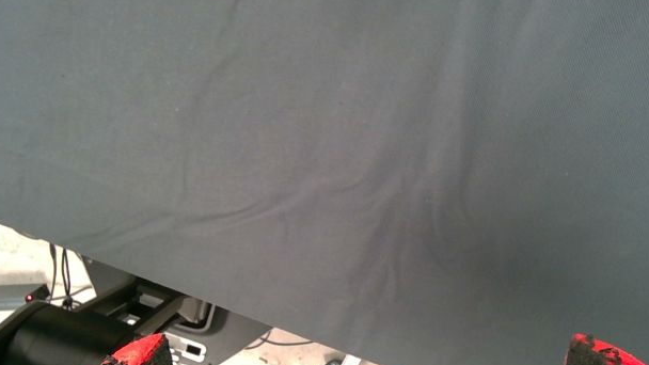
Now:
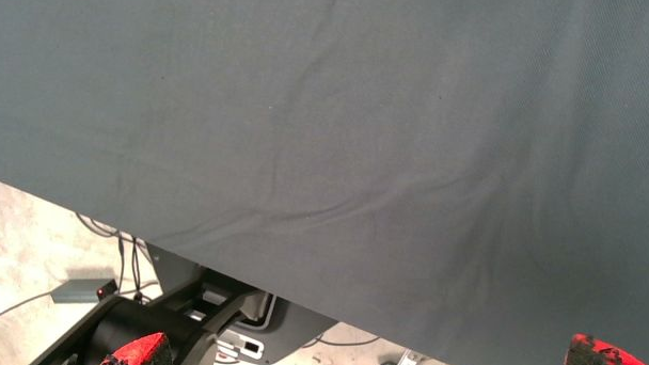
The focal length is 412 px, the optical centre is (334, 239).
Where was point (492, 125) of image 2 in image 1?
[390, 130]
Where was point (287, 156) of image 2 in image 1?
[196, 158]
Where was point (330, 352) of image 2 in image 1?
[277, 352]
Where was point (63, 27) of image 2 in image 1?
out of view
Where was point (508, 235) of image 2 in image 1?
[411, 234]
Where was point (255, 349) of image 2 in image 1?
[197, 352]
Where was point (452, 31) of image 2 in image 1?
[349, 40]
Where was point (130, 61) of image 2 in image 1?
[26, 57]
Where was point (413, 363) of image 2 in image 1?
[358, 360]
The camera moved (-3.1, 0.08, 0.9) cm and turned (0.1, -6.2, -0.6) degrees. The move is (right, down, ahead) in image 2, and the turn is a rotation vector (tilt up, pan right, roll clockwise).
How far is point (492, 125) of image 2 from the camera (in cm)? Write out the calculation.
In image 1: (390, 130)
Lens distortion: small
With the camera's turn undone = (390, 130) rotated by (-0.1, 6.2, 0.6) degrees = (437, 129)
Disparity in x = 437 - 492 = -55 px
Pixels from centre = 437 - 334 = 103 px
Depth = (focal length * move right - pixels from centre * move ahead) / disparity = (412 * (-3.1) - 103 * 0.9) / (-55) = (-1277.2 - 92.7) / (-55) = -1369.9 / (-55) = 24.9 cm
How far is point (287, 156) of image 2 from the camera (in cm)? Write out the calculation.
In image 1: (196, 158)
Lens distortion: small
With the camera's turn undone = (196, 158) rotated by (-0.1, 6.2, 0.6) degrees = (245, 160)
Disparity in x = 245 - 287 = -42 px
Pixels from centre = 245 - 334 = -89 px
Depth = (focal length * move right - pixels from centre * move ahead) / disparity = (412 * (-3.1) - (-89) * 0.9) / (-42) = (-1277.2 - (-80.1)) / (-42) = -1197.1 / (-42) = 28.5 cm
